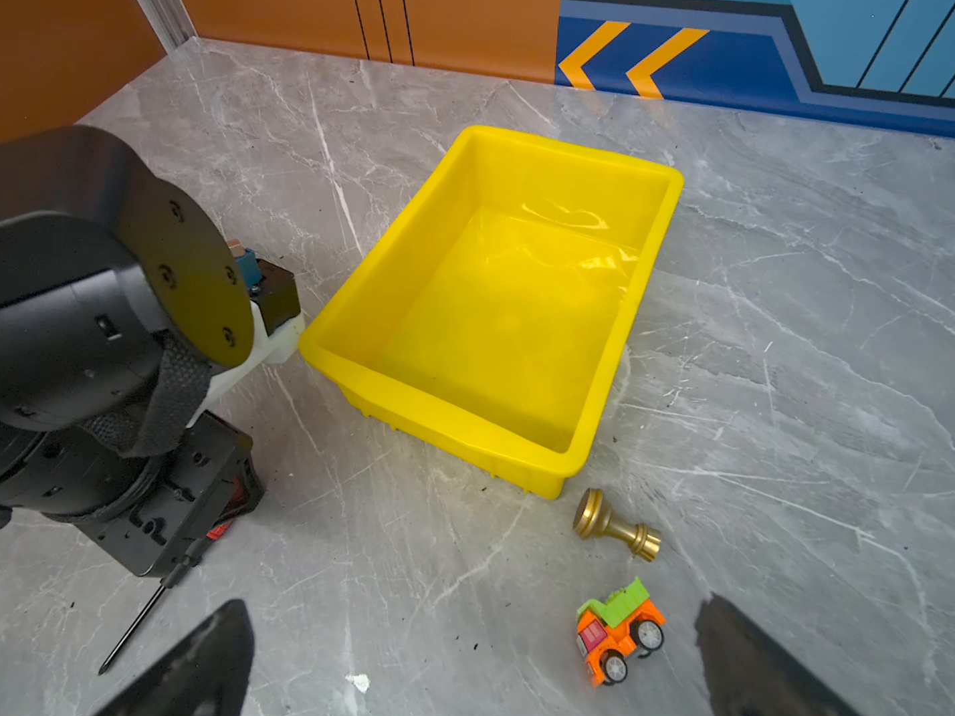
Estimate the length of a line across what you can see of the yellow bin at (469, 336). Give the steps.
True size ≈ 17.8 cm
Opposite edges: (373, 250), (626, 338)
Apparent size = √((626 − 373)² + (338 − 250)²) = 268 px
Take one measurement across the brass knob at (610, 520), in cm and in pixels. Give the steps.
True size ≈ 4.9 cm
Opposite edges: (577, 509), (661, 538)
Apparent size = √((661 − 577)² + (538 − 509)²) = 89 px
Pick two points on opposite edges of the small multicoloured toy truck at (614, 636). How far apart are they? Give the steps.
True size ≈ 4.4 cm
Opposite edges: (580, 652), (662, 615)
Apparent size = √((662 − 580)² + (652 − 615)²) = 90 px
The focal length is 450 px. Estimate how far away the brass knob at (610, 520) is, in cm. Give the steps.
Distance = focal length × true size ÷ apparent size = 450 × 4.9 ÷ 89 = 24.8 cm
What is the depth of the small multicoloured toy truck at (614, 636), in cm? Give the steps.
Distance = focal length × true size ÷ apparent size = 450 × 4.4 ÷ 90 = 22.0 cm
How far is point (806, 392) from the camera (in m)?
0.306
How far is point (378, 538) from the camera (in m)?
0.278
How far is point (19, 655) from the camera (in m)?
0.259
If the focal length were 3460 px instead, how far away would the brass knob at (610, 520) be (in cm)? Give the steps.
Distance = focal length × true size ÷ apparent size = 3460 × 4.9 ÷ 89 = 190.5 cm
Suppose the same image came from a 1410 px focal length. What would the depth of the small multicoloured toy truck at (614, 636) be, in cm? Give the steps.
Distance = focal length × true size ÷ apparent size = 1410 × 4.4 ÷ 90 = 68.9 cm
